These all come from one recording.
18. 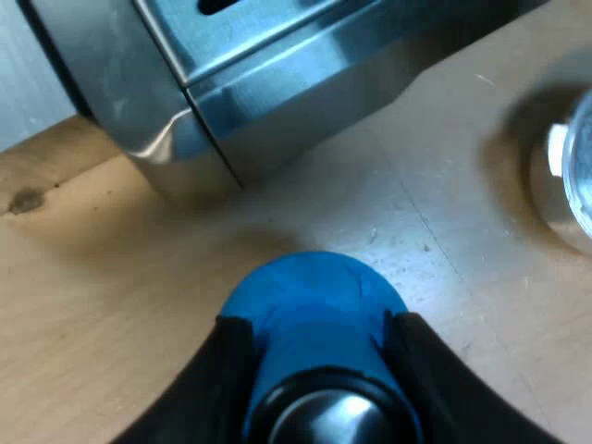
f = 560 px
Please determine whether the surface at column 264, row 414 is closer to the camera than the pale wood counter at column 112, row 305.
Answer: Yes
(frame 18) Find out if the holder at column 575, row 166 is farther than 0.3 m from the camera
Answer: No
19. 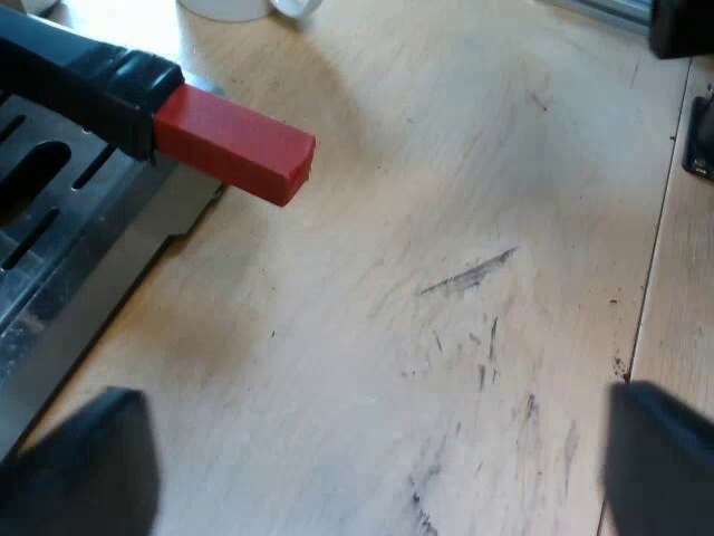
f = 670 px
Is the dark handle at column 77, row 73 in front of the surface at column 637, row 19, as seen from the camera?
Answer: Yes
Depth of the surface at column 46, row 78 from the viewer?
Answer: Roughly 0.211 m
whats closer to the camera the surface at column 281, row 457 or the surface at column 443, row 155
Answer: The surface at column 281, row 457
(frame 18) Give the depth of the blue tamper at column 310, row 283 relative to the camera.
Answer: Roughly 0.127 m
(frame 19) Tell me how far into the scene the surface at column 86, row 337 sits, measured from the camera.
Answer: Roughly 0.299 m
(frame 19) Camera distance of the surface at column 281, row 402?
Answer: Roughly 0.322 m
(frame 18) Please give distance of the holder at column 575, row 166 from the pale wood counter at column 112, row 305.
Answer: Roughly 0.156 m
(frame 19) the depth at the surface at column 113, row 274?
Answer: Roughly 0.305 m
